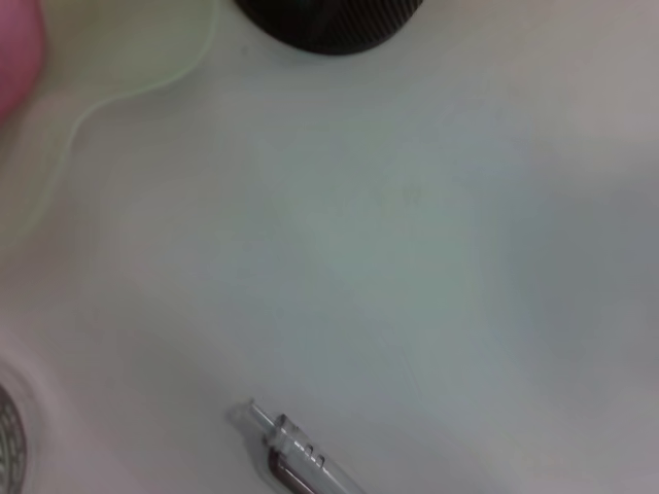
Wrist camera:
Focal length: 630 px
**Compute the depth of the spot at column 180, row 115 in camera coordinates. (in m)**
That's 0.211 metres.

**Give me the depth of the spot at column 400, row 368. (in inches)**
Approximately 8.7 inches.

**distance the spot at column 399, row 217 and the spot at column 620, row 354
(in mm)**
Estimated: 102 millimetres.

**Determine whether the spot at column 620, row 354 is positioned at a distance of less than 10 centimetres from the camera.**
No.

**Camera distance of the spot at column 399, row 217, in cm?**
It's about 22.6 centimetres away.

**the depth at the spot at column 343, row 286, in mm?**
Approximately 218 millimetres.

